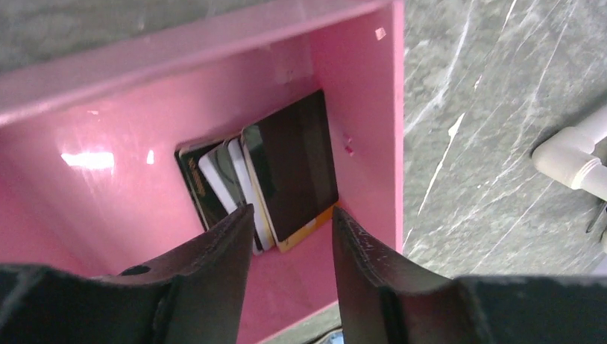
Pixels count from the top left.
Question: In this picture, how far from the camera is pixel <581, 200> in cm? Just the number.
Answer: 43.6

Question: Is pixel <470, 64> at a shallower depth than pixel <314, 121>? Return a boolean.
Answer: false

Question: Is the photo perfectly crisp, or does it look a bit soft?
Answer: It looks a bit soft, with slightly blurred edges.

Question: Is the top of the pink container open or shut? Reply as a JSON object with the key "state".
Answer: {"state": "open"}

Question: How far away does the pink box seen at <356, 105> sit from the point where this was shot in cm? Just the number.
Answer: 15.0

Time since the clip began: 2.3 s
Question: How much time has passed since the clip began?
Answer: 2.3 seconds

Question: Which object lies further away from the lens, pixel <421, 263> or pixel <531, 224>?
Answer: pixel <531, 224>

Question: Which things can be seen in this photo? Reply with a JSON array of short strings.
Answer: ["pink open-topped container", "stack of flat dark and light rectangular items", "dark gripper fingers", "grey marbled surface", "white rounded object"]

